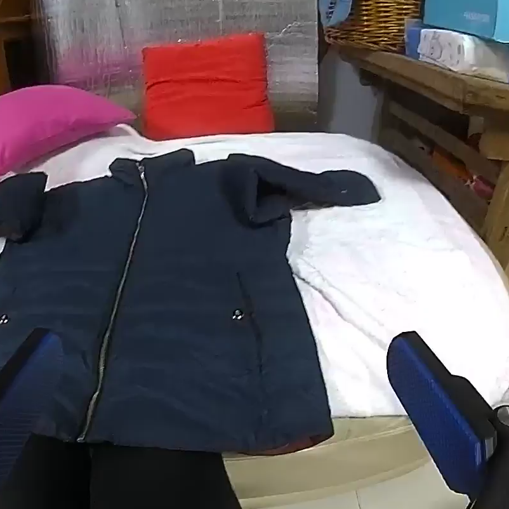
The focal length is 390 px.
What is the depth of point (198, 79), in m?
1.202
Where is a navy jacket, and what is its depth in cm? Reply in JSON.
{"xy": [157, 269], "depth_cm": 53.4}
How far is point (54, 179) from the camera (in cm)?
91.3
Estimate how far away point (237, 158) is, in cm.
72.3
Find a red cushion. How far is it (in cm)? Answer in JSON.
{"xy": [202, 89], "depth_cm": 118.5}
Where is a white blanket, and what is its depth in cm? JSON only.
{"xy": [390, 266], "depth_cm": 53.2}
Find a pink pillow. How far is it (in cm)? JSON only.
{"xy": [30, 123], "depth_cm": 82.2}
